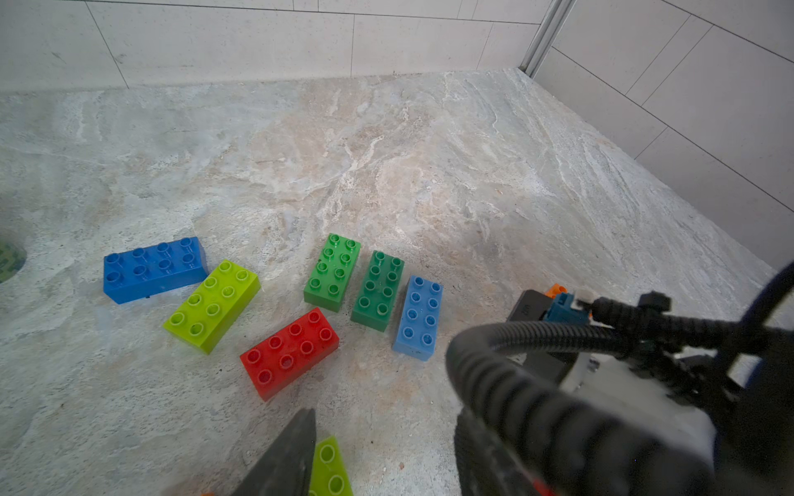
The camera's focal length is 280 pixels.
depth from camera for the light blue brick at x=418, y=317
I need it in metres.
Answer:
0.230 metres
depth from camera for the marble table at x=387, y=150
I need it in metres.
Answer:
0.377 metres
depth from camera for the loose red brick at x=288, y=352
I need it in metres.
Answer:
0.197 metres
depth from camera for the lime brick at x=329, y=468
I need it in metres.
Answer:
0.165 metres
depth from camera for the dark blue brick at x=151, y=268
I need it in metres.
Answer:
0.211 metres
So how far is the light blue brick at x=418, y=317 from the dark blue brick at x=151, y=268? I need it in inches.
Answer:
8.3 inches
